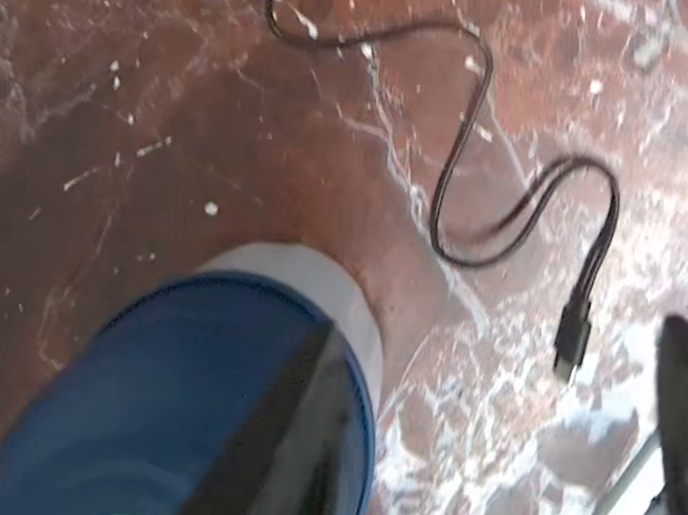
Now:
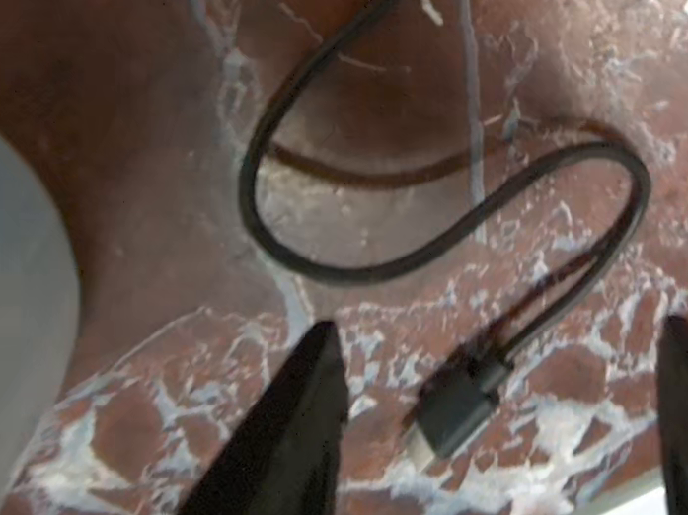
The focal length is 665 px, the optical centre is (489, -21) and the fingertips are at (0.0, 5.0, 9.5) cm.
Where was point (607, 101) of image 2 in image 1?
[578, 144]
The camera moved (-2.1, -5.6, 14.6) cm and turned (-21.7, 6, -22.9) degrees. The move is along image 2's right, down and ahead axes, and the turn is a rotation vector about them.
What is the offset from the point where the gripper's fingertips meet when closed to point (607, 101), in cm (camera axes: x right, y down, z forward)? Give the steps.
Same point in image 1: (578, 144)
Lens distortion: small
Corrected for the turn = (578, 144) rotated by (21.7, -6, 22.9) degrees = (488, -98)
Shift in y = -98 - 101 = -199 px
Pixels from centre = -98 - (-21) = -77 px
Depth = (focal length · move down - pixels from centre · move ahead) / shift = (665 · (-5.6) - (-77) · 14.6) / (-199) = (-3724 - (-1124.2)) / (-199) = -2599.8 / (-199) = 13.1 cm
Right of the camera ≈ 2.3 cm
Down from the camera ≈ 2.2 cm
Offset = (right, down, depth) - fingertips = (2.3, 2.2, 13.1) - (0.0, 5.0, 9.5) = (2.3, -2.8, 3.6) cm
Between the fingers? no
